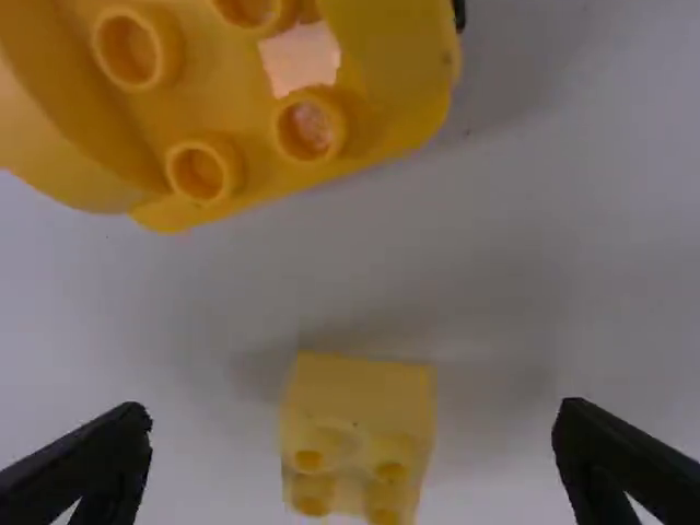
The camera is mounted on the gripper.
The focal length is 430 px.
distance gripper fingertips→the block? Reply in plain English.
The gap between the jaw tips and the block is about 11 millimetres.
